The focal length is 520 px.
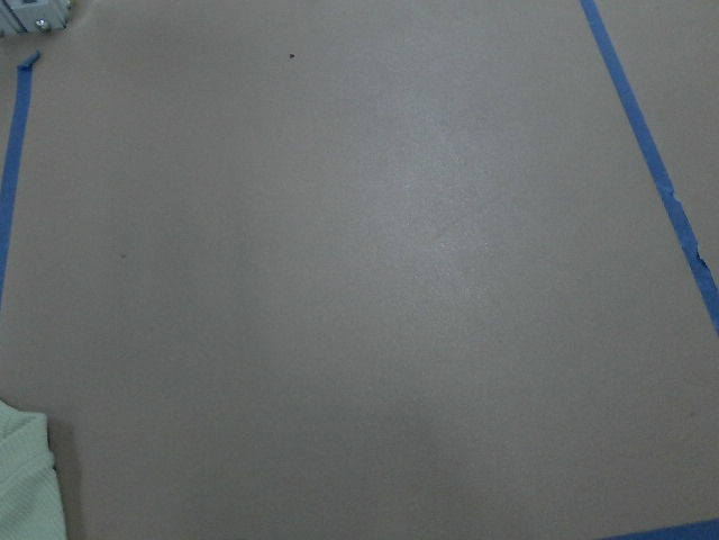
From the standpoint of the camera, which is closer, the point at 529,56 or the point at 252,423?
the point at 252,423

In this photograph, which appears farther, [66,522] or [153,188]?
[153,188]

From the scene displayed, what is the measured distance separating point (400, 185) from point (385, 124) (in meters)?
0.047

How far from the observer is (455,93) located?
1.130 feet

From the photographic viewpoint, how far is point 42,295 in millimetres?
297

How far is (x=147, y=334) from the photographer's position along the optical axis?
28.6 cm

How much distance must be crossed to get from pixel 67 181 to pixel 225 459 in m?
0.202

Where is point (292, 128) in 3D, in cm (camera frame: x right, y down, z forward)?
(-4.4, -9.0, 33.7)

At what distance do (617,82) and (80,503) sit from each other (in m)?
0.399

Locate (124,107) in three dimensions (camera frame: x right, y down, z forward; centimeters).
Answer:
(-15.9, -10.8, 34.8)

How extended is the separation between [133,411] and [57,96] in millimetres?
227

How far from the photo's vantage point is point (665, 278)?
0.290 metres

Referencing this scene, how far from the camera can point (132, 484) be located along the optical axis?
0.256 m

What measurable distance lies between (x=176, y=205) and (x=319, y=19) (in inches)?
6.80

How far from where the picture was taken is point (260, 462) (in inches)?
10.16

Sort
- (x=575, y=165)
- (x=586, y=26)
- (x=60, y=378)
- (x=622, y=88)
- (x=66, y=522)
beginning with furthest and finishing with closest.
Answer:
1. (x=586, y=26)
2. (x=622, y=88)
3. (x=575, y=165)
4. (x=60, y=378)
5. (x=66, y=522)

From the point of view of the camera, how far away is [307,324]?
285 millimetres

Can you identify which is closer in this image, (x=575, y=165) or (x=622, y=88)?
(x=575, y=165)

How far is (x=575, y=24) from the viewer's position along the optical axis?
0.366 metres

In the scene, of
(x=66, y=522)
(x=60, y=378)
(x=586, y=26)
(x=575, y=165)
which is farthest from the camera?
(x=586, y=26)

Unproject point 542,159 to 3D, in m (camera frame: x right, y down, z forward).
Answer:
(0.113, -0.068, 0.323)

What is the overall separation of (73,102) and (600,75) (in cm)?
35.5

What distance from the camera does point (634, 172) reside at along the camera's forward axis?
0.317 meters
